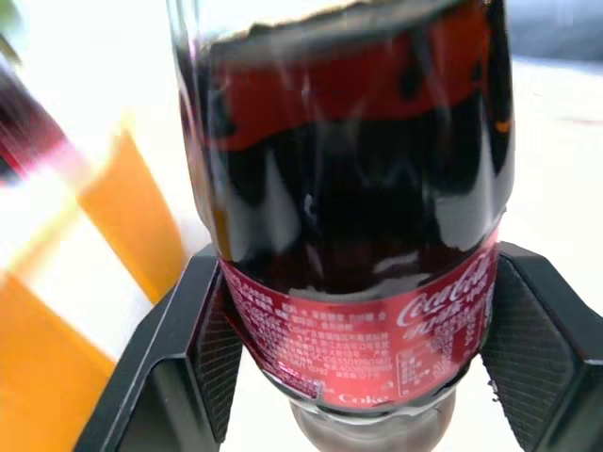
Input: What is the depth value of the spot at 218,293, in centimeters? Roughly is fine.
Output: 7
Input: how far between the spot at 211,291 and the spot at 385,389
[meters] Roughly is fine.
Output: 0.03
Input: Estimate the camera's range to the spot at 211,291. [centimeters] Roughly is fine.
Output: 7
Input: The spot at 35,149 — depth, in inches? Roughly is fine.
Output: 6
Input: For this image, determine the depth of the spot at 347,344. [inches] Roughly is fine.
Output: 2
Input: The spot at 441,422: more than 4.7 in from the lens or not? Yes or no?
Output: no
